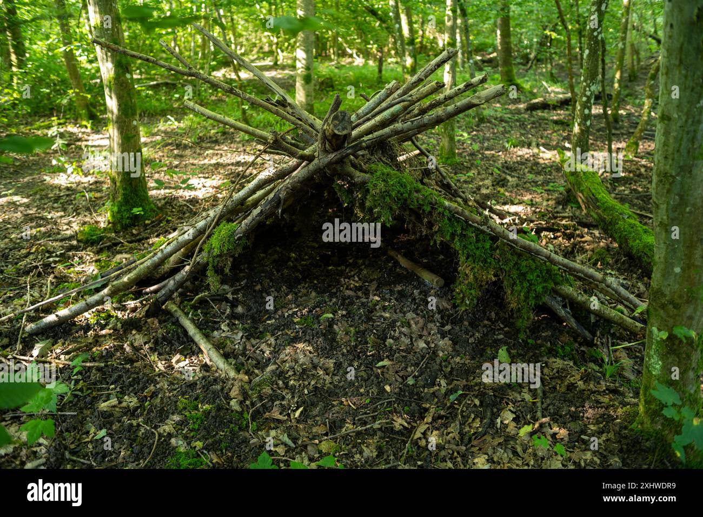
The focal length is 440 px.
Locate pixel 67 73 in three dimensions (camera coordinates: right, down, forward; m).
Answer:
(-7.75, -5.04, 11.98)

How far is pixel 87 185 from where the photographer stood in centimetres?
825

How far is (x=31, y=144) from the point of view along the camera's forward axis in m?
1.09

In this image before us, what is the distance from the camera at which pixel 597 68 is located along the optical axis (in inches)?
289

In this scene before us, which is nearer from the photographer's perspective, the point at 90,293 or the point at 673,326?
the point at 673,326

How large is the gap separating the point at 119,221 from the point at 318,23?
6.12 meters

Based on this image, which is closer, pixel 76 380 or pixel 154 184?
pixel 76 380

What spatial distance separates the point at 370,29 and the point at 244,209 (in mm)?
10390

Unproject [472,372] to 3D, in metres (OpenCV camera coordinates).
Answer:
(1.13, 1.07, 4.09)

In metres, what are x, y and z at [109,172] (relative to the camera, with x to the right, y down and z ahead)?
(-3.40, -1.20, 6.16)

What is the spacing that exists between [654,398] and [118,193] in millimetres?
6661

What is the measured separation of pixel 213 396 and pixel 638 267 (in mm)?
5548

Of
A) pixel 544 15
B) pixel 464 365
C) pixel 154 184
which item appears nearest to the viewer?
pixel 464 365

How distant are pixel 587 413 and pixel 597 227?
158 inches

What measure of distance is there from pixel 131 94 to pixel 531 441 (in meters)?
6.27

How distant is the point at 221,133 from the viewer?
34.6 ft

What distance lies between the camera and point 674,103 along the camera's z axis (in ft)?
8.46

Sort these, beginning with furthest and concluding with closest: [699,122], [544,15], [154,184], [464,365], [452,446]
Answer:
1. [544,15]
2. [154,184]
3. [464,365]
4. [452,446]
5. [699,122]

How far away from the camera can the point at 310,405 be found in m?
3.82

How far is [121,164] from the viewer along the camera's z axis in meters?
6.18

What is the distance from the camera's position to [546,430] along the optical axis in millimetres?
3592

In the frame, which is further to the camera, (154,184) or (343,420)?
(154,184)

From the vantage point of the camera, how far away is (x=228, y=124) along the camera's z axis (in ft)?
14.4
